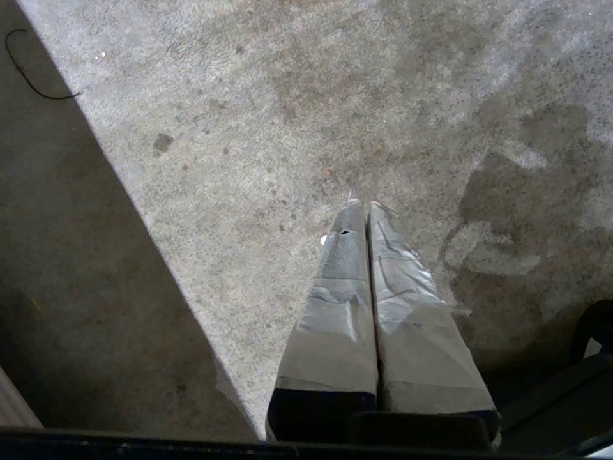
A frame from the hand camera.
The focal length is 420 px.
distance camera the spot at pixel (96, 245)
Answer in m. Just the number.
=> 0.526
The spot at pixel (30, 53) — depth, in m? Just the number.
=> 0.484
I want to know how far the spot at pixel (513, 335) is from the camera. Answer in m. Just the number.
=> 0.508
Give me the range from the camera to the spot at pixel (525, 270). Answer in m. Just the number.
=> 0.488
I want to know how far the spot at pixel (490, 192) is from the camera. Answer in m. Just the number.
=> 0.472
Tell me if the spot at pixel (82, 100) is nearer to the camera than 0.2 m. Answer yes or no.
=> no
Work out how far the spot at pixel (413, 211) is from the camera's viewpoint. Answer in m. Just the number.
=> 0.485
